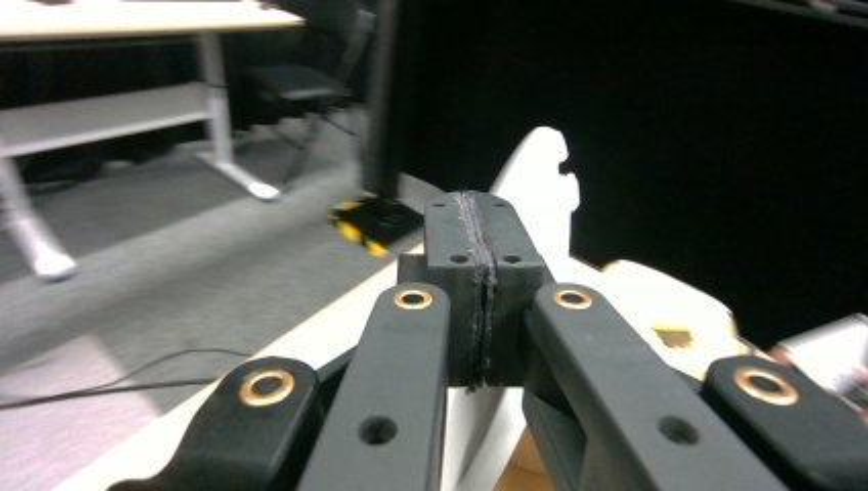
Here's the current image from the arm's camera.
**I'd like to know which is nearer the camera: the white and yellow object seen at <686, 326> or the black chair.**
white and yellow object

